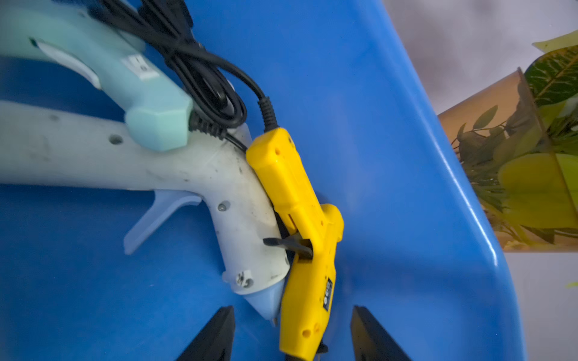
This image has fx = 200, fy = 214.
If only the gripper can be moved, which way, right or left, should it go in the camera image to line up with the white glue gun at 187,168?
(1) right
(2) left
Answer: 2
Tracing a straight line with your finger from the white glue gun at 187,168 toward the yellow glue gun at 297,193, do you move left or right?
(1) left
(2) right
Answer: 2
